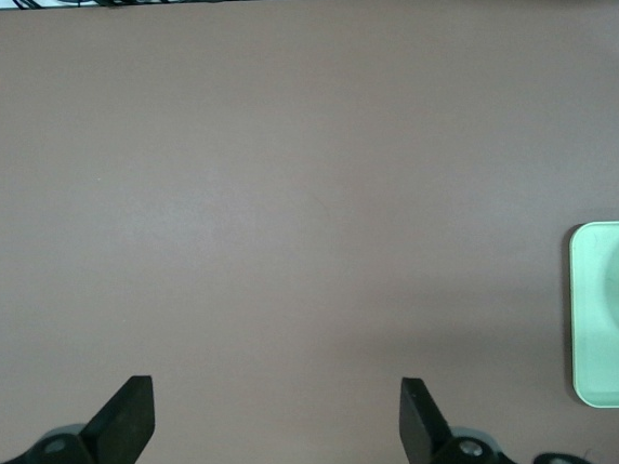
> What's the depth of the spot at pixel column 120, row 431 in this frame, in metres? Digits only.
0.121
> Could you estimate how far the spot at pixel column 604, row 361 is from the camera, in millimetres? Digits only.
592
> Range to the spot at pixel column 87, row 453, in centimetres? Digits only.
10.0
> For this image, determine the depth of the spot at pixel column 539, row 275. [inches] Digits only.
23.7
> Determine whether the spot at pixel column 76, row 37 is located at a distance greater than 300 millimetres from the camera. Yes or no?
Yes.
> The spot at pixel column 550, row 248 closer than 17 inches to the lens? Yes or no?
No.
